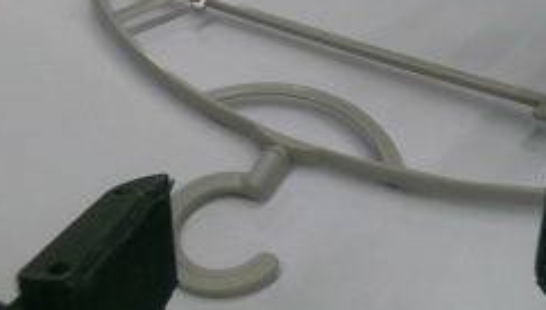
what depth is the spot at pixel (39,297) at about 2.6 in
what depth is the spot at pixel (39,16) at about 14.0 in
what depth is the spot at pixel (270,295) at about 8.0 in
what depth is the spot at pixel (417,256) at about 8.4 in
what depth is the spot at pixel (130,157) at about 10.2 in
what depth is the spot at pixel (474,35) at about 13.4 in
